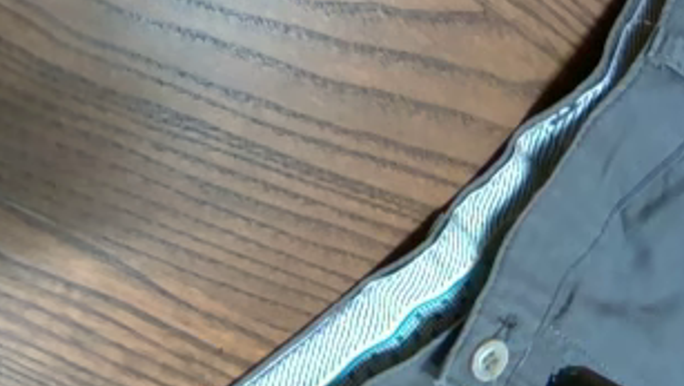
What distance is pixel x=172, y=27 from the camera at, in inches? Pixel x=172, y=27 sits about 7.5in away.
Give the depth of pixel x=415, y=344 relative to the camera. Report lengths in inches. Looks like 10.1in.
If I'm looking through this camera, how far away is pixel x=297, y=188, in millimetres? Somewhere near 223mm.
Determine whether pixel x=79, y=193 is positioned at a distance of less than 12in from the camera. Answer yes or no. yes
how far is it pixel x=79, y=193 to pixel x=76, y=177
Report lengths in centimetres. Around 0.5cm.
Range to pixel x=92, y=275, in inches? Roughly 8.0in.
